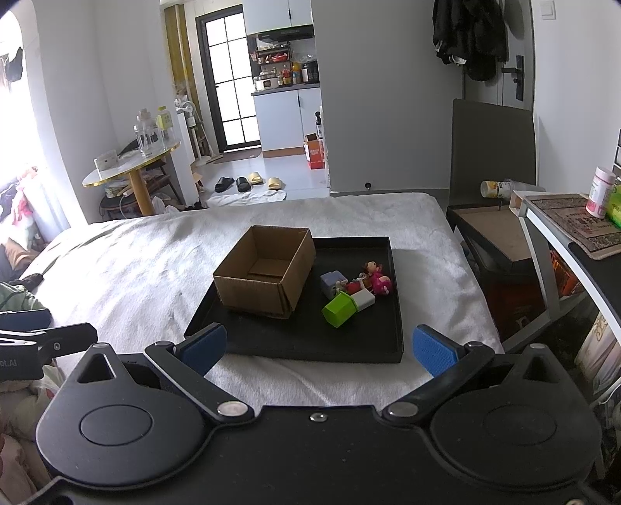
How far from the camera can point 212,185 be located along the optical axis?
2.510 metres

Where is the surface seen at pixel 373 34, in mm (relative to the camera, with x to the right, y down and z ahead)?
(321, -1310, 1299)

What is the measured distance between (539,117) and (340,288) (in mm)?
1041

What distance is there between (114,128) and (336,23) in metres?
1.741

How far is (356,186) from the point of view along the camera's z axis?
193.0cm

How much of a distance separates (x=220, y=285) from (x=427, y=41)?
5.719 feet

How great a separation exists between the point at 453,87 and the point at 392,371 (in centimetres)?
175.2

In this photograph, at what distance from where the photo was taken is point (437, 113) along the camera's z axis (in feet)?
5.102

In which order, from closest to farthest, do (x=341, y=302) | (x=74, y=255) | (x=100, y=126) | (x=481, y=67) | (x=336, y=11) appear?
(x=341, y=302) → (x=74, y=255) → (x=481, y=67) → (x=336, y=11) → (x=100, y=126)

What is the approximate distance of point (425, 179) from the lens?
1.840 meters

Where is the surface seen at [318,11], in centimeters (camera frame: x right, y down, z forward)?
(-0.2, -145.1, 124.1)

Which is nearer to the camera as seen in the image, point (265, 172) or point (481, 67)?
point (481, 67)

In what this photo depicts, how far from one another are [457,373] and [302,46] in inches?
138.80

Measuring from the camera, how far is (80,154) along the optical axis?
1.352 metres

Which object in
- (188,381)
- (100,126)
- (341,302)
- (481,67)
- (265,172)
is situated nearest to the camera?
(188,381)

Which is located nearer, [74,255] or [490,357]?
[490,357]

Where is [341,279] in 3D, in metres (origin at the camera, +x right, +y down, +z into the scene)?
(0.047, 0.043, 0.585)

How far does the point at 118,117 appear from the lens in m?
1.597

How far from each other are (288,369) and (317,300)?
170 mm

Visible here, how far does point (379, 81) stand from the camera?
1482mm

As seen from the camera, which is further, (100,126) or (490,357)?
(100,126)

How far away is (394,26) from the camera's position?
4.070 ft

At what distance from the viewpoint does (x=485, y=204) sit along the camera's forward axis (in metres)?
0.888
